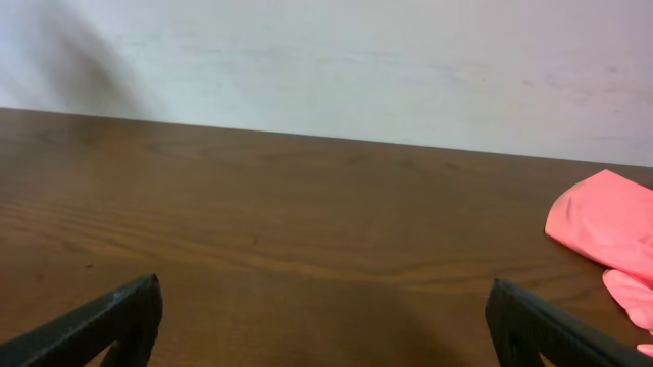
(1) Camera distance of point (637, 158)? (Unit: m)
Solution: around 0.584 m
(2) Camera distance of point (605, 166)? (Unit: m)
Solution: around 0.584 m
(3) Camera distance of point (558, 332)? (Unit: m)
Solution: around 0.067 m
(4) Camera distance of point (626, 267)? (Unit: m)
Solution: around 0.342 m
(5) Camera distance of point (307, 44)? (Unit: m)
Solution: around 0.541 m
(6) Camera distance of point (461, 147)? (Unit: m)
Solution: around 0.607 m
